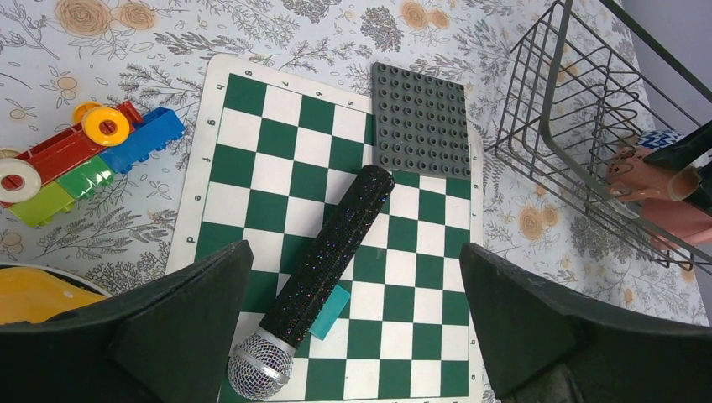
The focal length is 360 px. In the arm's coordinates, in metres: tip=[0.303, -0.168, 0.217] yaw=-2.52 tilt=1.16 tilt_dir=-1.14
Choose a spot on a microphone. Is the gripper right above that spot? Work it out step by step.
Microphone: at (327, 259)
Where the gripper would land: (264, 274)
Offset right in the image ~ 0.047 m
Offset up in the image ~ 0.013 m
Image right, in the arm's axes = (cos(yaw), sin(yaw)) = (cos(-2.52), sin(-2.52)) = (-0.813, -0.582)
Image up, in the arm's axes = (-sin(yaw), cos(yaw)) = (0.582, -0.813)
Move = offset right * image right + offset up * image up = 0.047 * (-0.813, -0.582) + 0.013 * (0.582, -0.813) = (-0.031, -0.038) m
New position = tip + move = (0.303, -0.168) + (-0.031, -0.038) = (0.272, -0.206) m
Distance to move = sqrt((-0.031)**2 + (-0.038)**2) = 0.049 m
Lined up (within 0.02 m)? 0.049 >= 0.02, so no
